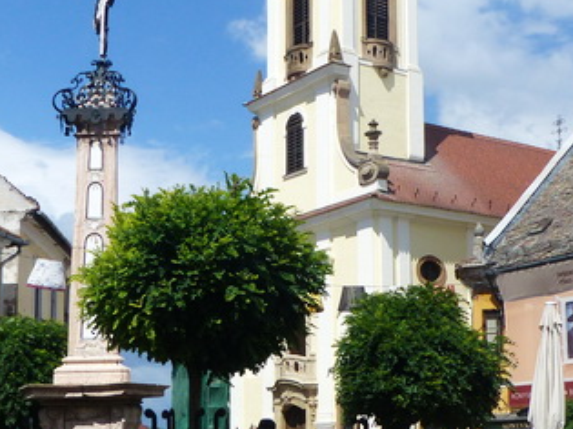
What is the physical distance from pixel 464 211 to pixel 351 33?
8.05m

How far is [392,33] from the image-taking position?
47.7 m

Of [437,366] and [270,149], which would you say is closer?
[437,366]

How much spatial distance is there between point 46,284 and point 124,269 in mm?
18522

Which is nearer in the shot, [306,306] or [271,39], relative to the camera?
[306,306]

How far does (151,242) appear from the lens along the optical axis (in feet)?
34.9

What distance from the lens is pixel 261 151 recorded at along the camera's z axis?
162 feet

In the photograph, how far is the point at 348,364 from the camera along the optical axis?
1364 cm

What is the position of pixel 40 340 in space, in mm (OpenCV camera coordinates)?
(-3333, 1714, 16477)

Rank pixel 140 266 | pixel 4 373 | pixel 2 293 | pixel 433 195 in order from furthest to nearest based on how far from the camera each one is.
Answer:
pixel 433 195, pixel 2 293, pixel 4 373, pixel 140 266

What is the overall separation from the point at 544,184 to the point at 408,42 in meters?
15.7

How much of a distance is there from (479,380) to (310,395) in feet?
101

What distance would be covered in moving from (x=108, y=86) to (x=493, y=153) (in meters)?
36.9

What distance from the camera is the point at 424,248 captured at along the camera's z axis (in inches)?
1735

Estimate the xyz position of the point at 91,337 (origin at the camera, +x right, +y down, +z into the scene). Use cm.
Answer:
(-229, 144, 1429)

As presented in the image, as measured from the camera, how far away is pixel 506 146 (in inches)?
2030

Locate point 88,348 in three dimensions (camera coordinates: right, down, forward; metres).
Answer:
(-2.34, 1.58, 14.33)

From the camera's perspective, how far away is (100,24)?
53.1 ft

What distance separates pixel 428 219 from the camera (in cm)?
4414

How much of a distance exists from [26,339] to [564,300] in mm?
16821

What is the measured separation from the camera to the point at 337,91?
1767 inches

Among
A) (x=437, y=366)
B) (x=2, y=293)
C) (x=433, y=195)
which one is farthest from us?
(x=433, y=195)

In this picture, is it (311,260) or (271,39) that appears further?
(271,39)
